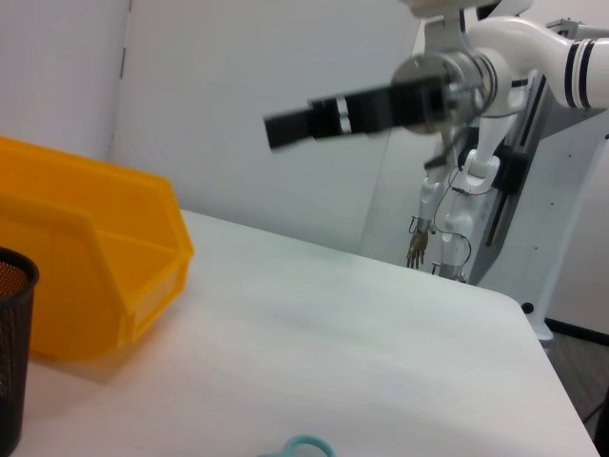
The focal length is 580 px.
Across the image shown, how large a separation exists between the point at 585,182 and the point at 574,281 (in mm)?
826

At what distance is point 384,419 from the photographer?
17.48 inches

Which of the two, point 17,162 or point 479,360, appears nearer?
point 17,162

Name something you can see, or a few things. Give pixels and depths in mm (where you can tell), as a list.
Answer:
- yellow bin (96, 258): 383 mm
- scissors handle (303, 446)

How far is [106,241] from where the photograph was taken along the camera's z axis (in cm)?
51.5

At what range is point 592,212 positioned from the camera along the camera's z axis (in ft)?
8.24

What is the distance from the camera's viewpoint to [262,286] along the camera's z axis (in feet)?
2.09

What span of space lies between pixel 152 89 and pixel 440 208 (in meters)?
1.40

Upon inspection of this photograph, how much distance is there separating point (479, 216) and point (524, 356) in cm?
144.5

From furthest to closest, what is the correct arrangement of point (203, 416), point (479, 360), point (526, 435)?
point (479, 360)
point (526, 435)
point (203, 416)

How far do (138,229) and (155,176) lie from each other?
50mm

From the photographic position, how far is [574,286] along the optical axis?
260.3 cm

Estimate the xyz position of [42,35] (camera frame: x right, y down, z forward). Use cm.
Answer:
(-27.0, -20.7, 61.9)

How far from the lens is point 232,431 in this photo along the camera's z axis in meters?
0.39

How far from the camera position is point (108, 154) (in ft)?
2.85

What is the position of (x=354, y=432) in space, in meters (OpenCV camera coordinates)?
(0.041, 0.145, 0.419)

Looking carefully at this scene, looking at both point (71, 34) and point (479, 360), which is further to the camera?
point (71, 34)

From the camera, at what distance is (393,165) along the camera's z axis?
2.68 meters
